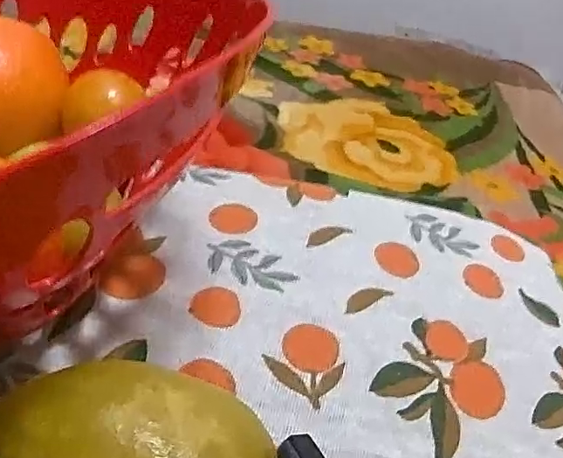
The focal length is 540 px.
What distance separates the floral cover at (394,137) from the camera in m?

0.913 m from the camera.

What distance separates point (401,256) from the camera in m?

0.235 m from the camera.

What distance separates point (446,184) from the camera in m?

0.822 m from the camera.

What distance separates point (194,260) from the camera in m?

0.212 m from the camera.

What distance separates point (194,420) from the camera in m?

0.101 m from the camera.

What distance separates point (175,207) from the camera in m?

0.236 m from the camera.

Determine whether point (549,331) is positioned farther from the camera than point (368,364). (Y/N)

Y.

